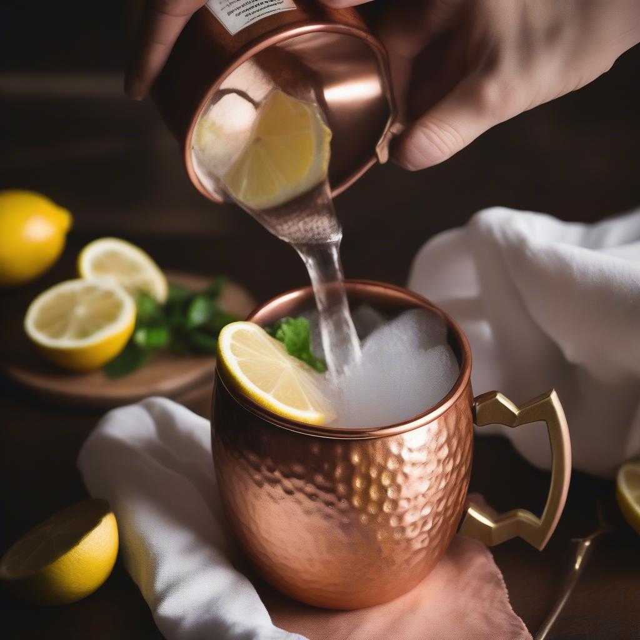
Does the camera see the green herb sprig near <174, 325> from a shorter distance than the lemon slice near <280, 154>?
a: Yes
b: No
b
From this vantage point, how far off is the copper mug rim near <362, 431>?
a: 7.7 centimeters
b: 13.3 centimeters
c: 22.7 centimeters
d: 38.9 centimeters
d
Depth estimate for the hammered copper mug near <368, 478>, please.
a: 19.0 centimeters
b: 39.5 centimeters
b
Could you tell me how far apart the green herb sprig near <174, 325> and the hammered copper mug near <368, 478> really are?
a: 23.7 centimeters
b: 6.5 centimeters
c: 12.4 centimeters
a
